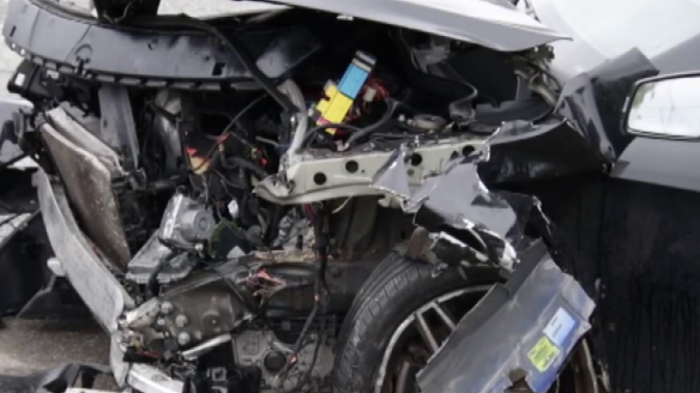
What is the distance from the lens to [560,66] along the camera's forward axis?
4054 mm

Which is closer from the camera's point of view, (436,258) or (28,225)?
(436,258)

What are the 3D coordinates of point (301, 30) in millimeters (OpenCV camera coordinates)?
(-133, -455, 4098)

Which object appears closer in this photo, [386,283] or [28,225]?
[386,283]

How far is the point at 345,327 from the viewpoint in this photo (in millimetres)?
3927

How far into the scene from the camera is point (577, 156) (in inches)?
144

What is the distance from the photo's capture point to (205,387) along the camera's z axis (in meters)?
4.06

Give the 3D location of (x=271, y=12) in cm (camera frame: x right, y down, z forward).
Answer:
(-22, -52, 421)

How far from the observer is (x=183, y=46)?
4137 mm

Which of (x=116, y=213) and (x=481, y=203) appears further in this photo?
(x=116, y=213)

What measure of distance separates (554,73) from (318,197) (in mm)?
724

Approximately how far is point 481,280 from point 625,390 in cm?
46

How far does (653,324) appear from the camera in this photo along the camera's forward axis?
3732mm

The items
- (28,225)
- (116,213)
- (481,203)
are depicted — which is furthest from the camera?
(28,225)

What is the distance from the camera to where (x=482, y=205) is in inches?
141

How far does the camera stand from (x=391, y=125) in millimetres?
4017

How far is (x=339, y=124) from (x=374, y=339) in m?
0.58

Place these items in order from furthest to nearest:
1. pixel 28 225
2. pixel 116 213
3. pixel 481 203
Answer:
1. pixel 28 225
2. pixel 116 213
3. pixel 481 203

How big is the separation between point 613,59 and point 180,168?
126 cm

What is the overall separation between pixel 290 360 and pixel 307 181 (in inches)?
23.3

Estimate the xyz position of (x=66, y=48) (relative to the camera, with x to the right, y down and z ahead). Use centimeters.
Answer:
(-82, -43, 431)

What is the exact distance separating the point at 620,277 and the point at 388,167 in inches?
25.1

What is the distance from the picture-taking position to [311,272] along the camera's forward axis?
13.4 feet
